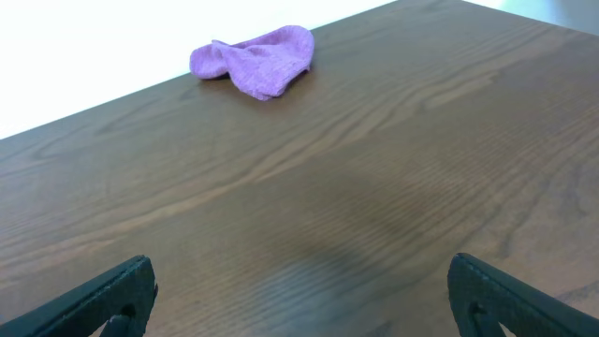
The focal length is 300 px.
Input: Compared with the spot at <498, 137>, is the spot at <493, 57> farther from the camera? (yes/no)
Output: Yes
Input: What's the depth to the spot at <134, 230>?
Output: Approx. 31.0 cm
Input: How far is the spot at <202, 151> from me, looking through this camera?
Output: Approx. 38.3 cm
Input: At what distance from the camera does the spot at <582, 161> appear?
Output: Approx. 26.8 cm
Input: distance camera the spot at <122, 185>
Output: Approx. 36.5 cm
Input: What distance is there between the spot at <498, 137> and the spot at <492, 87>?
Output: Approx. 9.3 cm
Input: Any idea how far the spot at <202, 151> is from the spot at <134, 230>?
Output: Approx. 12.2 cm
